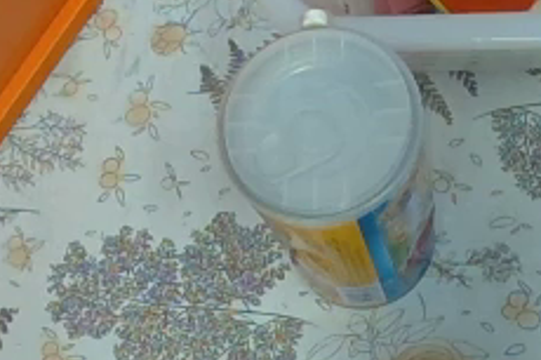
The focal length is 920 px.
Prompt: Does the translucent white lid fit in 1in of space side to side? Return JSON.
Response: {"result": false}

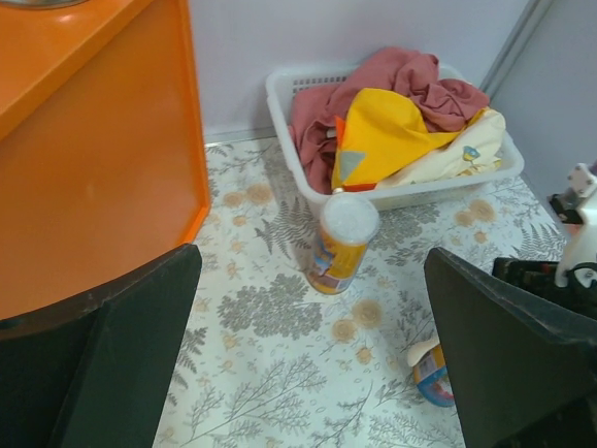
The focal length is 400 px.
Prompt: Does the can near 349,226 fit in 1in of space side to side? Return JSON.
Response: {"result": false}

